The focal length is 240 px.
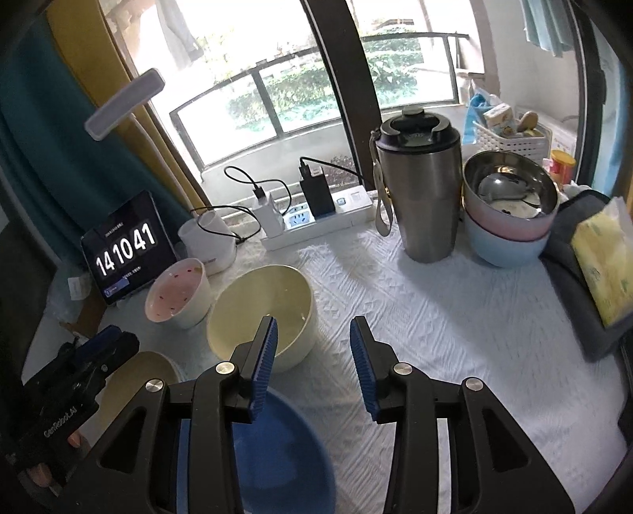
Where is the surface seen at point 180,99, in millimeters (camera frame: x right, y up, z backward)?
(-1030, 1231, -1391)

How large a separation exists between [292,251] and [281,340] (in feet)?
0.493

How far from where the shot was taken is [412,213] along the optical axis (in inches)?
9.43

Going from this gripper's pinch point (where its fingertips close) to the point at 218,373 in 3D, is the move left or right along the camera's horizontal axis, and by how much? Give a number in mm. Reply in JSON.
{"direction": "left", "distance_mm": 34}

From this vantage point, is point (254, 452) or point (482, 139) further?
point (482, 139)

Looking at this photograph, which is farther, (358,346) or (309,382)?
(309,382)

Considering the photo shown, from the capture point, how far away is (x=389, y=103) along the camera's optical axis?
5.205ft

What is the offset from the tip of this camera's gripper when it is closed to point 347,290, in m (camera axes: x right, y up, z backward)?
(0.041, -0.003, -0.165)

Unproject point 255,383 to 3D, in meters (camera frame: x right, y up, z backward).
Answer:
(-0.019, -0.042, -0.072)

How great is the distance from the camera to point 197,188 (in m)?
0.448

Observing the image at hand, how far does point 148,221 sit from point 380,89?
6.109 ft

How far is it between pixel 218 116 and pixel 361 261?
1.866 m

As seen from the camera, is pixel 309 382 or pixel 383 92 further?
pixel 383 92

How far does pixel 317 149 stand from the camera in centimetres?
170.7

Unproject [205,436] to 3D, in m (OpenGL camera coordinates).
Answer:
(-0.028, -0.046, -0.046)

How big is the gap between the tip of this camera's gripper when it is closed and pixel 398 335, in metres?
0.141

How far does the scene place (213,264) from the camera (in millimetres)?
405

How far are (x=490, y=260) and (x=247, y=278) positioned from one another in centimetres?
28.0

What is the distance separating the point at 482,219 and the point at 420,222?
0.069 meters

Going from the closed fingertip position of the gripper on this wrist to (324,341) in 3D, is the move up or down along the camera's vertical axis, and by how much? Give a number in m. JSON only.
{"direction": "down", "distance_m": 0.054}

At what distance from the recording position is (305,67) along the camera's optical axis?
1.374 m

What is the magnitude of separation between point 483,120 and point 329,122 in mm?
1676

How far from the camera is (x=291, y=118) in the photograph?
5.492ft

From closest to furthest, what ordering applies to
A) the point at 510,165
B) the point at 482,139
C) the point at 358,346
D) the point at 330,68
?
the point at 358,346, the point at 510,165, the point at 482,139, the point at 330,68

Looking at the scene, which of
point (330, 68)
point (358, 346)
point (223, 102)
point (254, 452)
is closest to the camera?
point (358, 346)

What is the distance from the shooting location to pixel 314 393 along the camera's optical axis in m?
0.216

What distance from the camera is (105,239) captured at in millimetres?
390
